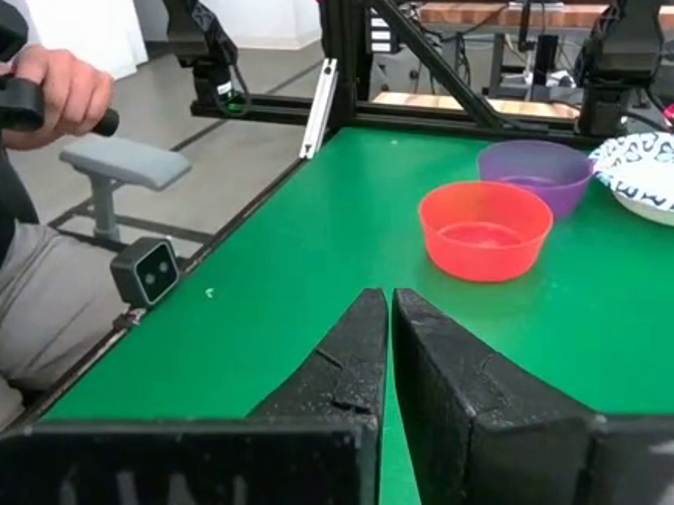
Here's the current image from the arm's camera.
Estimate the width of the bowl at x=487, y=219: is it above 200 millimetres?

no

Keeping the camera still, which direction would the bowl at x=487, y=219 have to move to be centred left-to-right in the image? Answer left or right.

left

